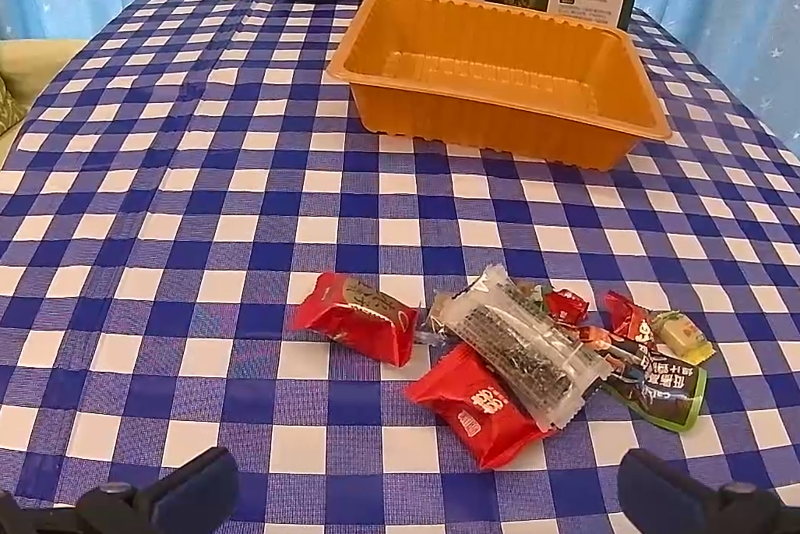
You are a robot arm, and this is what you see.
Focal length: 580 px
1. Suppose a fan blew on the dark green-edged packet @ 660,388 from the side that faces away from the centre of the picture. Which way would it get pushed, right or left?
left
2. If the arm was aimed at the red pouch @ 484,415 but stopped at the red packet @ 356,318, on which side of its target did it miss, right or left?
left
3. In a horizontally flipped copy of this photo, which side of the dark green-edged packet @ 660,388 would the red packet @ 356,318 be on: right or left?
right
4. One person says the red pouch @ 484,415 is left of the small yellow candy @ 683,335 in the camera view; another says right. Which word did the mistaken person use: right or left?
right
5. Could the gripper sweep through the whole right half of the photo and hit the small yellow candy @ 683,335?
yes
